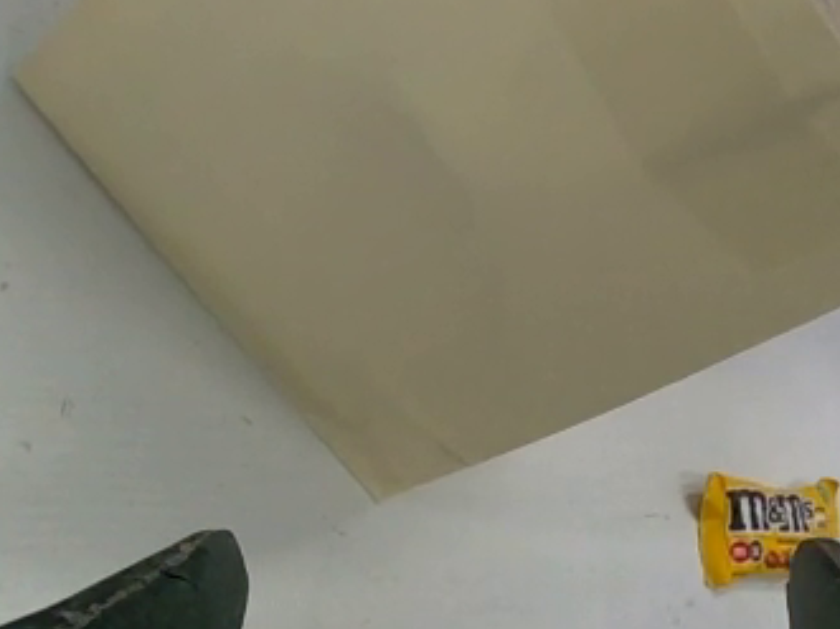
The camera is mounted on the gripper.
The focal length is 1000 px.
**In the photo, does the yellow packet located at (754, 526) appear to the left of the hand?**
No.

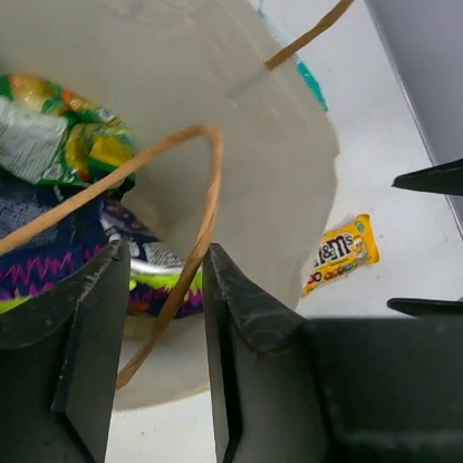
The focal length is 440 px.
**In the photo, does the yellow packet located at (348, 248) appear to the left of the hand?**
No.

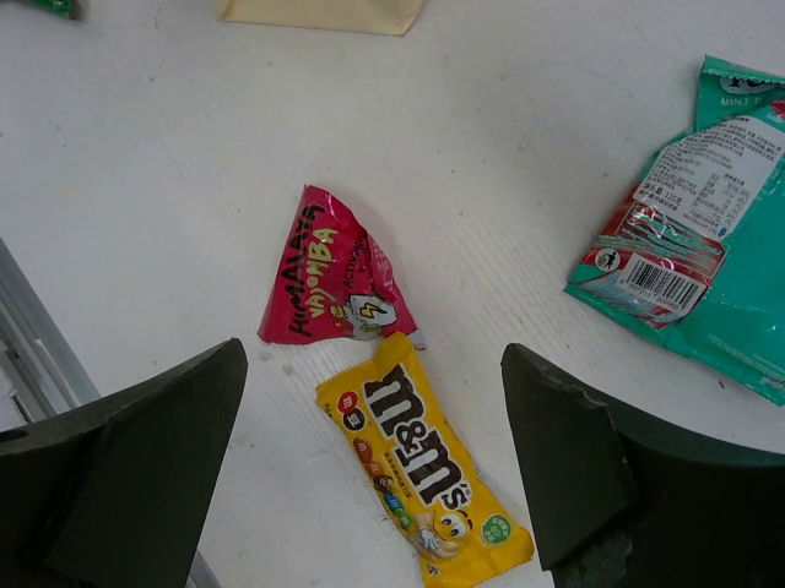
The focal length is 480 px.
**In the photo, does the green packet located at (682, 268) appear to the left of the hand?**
No.

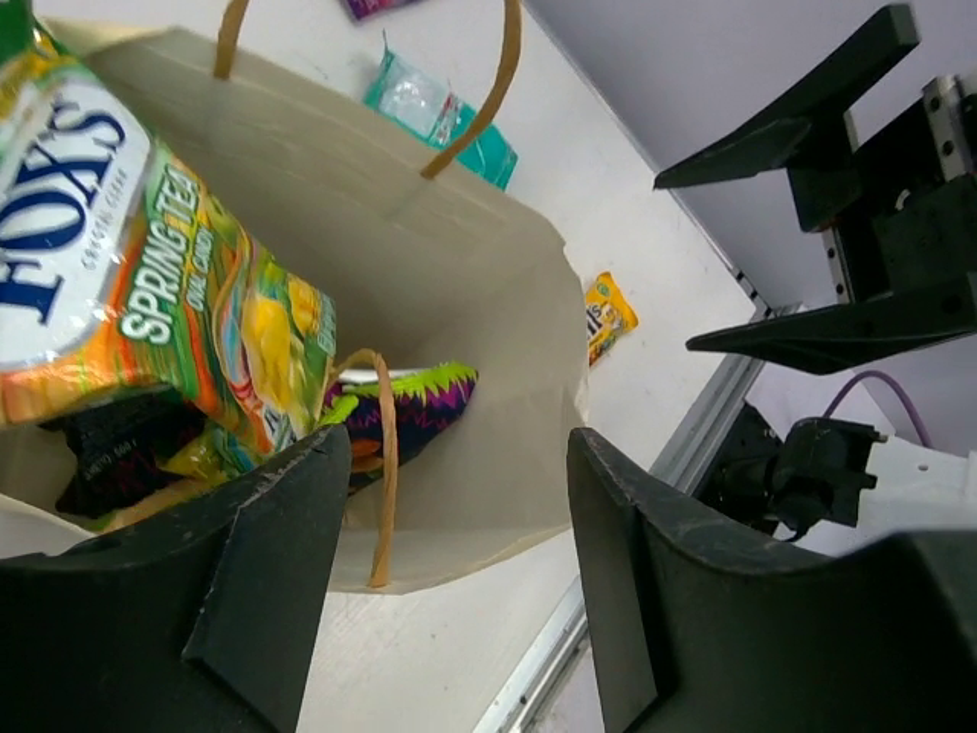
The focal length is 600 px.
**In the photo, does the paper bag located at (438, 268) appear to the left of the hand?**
Yes.

